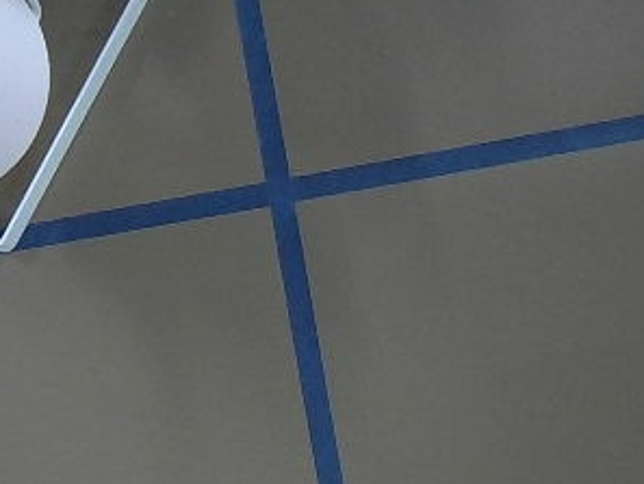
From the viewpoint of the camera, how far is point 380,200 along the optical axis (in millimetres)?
405

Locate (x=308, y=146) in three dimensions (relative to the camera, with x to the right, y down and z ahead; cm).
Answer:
(-0.5, -3.8, 40.8)

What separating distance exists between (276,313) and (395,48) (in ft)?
0.38

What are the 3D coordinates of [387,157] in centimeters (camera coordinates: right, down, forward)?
(2.6, -3.4, 40.7)

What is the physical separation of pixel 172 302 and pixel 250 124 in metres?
0.08

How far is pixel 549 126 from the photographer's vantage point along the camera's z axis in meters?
0.41

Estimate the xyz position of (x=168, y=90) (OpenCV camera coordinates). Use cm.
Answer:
(-6.2, -6.1, 41.2)

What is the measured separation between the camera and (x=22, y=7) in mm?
317

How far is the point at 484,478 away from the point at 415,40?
0.18 metres

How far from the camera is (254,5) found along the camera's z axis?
416mm

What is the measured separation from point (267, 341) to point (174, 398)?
1.70 inches

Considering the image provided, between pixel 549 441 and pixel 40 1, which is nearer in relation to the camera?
pixel 549 441

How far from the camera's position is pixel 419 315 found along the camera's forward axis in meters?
0.40

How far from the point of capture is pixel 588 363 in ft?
1.29

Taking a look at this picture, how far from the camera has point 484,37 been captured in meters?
0.41

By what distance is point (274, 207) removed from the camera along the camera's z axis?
40.5 centimetres

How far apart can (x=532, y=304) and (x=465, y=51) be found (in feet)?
0.34

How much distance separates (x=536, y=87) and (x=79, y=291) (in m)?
0.20

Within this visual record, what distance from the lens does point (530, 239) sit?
1.318 ft
